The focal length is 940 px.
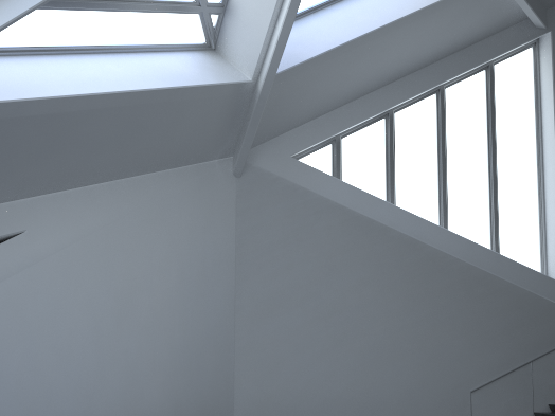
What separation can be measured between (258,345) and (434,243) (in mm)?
4571

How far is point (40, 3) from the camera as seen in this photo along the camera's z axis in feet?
35.5

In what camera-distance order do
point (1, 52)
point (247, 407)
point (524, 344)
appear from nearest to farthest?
point (1, 52)
point (247, 407)
point (524, 344)

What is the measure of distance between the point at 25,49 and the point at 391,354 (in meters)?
10.2

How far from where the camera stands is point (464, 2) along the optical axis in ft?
65.8

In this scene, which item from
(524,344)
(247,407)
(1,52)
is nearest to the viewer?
(1,52)

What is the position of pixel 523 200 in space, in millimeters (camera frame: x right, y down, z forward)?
(5673, -162, 22176)

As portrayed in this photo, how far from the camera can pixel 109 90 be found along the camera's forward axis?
1406 centimetres

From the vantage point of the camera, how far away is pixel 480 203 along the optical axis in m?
21.8

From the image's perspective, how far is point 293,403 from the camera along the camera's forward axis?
18916 millimetres

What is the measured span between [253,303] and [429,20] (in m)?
6.87

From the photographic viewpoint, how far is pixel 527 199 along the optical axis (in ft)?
72.9

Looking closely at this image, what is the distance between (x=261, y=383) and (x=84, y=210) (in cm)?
577

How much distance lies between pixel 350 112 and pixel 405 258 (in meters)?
3.35

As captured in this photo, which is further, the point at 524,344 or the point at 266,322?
the point at 524,344

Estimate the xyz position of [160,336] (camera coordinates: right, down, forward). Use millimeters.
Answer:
(-2082, 2279, 16542)

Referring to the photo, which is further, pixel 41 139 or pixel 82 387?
pixel 82 387

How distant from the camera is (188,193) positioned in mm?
17698

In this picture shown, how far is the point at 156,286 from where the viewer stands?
54.3 ft

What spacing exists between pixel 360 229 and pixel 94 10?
8.17 m

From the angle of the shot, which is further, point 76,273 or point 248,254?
point 248,254

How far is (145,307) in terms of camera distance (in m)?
16.2

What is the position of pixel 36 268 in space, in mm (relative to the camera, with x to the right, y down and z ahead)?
(-3626, 907, 13913)
